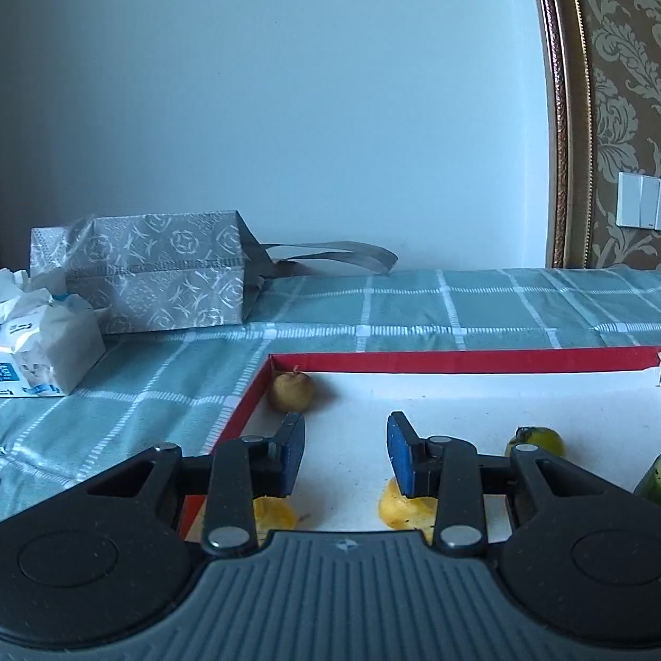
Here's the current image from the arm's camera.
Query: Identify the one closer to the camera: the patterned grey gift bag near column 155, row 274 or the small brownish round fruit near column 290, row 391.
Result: the small brownish round fruit
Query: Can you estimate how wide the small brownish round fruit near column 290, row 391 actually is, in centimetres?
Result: 3.2 centimetres
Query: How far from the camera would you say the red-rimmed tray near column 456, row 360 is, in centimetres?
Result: 26.8 centimetres
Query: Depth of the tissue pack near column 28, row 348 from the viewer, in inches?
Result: 10.6 inches
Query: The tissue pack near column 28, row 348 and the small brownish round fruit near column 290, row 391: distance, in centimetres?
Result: 24.9 centimetres
